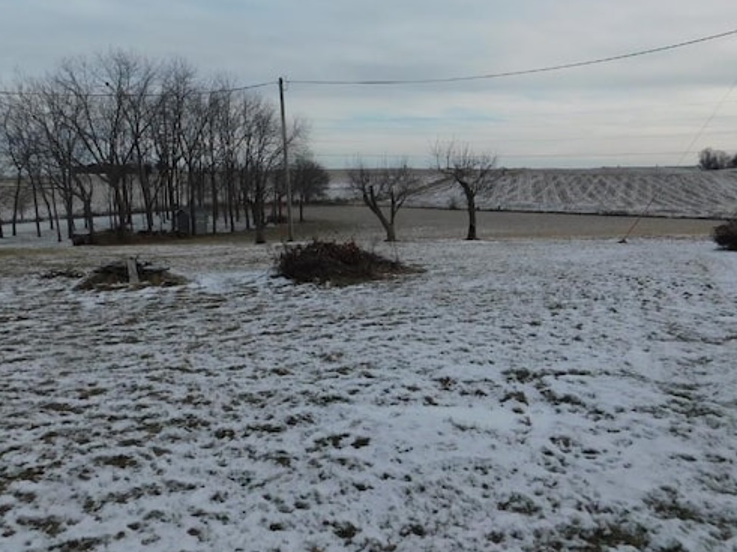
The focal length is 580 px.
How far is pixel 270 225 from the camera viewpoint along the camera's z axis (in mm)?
58132

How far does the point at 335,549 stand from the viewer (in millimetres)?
3238

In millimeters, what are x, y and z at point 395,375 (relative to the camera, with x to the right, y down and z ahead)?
(279, 1013, 5963)

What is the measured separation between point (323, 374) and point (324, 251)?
23.2ft

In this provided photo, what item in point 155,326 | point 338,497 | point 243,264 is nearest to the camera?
point 338,497

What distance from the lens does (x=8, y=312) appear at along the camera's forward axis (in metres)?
10.0

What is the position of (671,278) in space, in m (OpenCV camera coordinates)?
(6.56, 0.05, 12.41)

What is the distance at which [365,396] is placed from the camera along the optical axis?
5.41 metres

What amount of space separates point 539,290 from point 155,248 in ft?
79.2

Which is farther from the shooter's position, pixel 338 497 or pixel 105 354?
pixel 105 354

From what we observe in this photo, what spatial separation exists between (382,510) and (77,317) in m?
7.68

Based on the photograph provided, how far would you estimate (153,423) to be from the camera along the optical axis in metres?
4.96

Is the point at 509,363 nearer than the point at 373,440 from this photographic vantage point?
No

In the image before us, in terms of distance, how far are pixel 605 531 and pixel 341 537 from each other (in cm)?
149

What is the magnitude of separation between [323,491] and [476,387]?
2228 mm

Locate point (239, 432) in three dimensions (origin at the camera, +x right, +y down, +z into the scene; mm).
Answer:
(-1024, 1247, 4729)

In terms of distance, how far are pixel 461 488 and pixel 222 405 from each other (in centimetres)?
245

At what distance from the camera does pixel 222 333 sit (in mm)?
8132

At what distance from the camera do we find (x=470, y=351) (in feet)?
22.3

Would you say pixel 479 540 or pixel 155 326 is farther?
pixel 155 326

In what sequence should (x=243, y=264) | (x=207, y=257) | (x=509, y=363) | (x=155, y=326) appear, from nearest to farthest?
1. (x=509, y=363)
2. (x=155, y=326)
3. (x=243, y=264)
4. (x=207, y=257)

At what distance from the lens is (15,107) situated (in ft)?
152

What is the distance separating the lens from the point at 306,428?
4780mm
